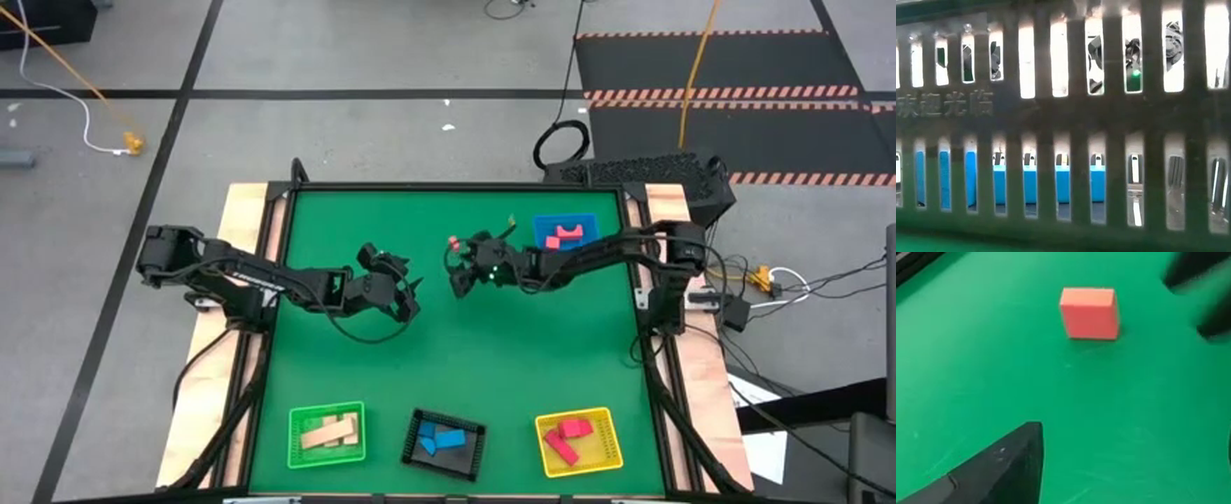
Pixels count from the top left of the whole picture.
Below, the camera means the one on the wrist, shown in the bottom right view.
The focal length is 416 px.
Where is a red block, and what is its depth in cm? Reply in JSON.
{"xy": [1089, 312], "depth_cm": 24.5}
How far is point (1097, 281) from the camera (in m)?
0.30
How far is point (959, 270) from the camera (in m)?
0.33
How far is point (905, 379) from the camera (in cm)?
26.7
